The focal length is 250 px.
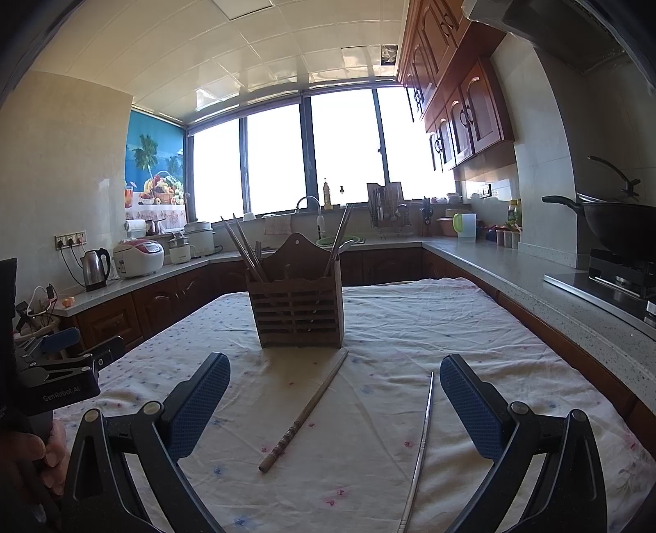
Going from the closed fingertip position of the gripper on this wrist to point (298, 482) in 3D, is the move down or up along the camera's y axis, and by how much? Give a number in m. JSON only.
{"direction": "down", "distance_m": 0.128}

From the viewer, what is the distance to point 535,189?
64.6 cm

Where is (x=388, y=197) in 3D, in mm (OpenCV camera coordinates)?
(394, -603, 1717)

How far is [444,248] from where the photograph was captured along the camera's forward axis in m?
1.054

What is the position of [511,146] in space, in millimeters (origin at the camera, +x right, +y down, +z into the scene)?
(762, -577, 768)

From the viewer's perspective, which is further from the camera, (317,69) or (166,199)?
(166,199)

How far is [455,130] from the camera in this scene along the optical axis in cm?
117.6

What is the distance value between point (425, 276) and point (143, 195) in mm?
2273

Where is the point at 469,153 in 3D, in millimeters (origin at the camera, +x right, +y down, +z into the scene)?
(707, -662, 1051)

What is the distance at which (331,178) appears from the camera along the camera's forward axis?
6.901 ft

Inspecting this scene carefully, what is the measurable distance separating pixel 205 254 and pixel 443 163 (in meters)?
1.978

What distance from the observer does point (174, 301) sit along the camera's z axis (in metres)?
1.269

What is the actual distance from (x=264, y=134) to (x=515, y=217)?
223.5 cm

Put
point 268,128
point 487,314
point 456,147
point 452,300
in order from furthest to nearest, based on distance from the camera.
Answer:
1. point 268,128
2. point 456,147
3. point 452,300
4. point 487,314

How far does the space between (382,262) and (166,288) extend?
1.275m

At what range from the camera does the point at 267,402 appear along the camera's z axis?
0.882 ft

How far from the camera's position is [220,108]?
1.971m

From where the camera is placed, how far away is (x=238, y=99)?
191.5 cm

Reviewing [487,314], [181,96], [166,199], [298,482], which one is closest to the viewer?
[298,482]

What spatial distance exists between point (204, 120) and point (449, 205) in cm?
259.4

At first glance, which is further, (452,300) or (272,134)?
(272,134)

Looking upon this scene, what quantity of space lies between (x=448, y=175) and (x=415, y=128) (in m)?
0.500

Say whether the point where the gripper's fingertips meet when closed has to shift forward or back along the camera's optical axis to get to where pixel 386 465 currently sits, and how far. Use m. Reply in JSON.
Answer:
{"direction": "forward", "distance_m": 0.040}

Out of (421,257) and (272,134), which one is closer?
(421,257)

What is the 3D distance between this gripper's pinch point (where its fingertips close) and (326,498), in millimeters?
131

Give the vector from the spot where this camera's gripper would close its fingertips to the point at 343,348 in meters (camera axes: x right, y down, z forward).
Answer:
(0.015, 0.071, 0.265)

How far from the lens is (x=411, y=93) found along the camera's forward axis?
1535 millimetres
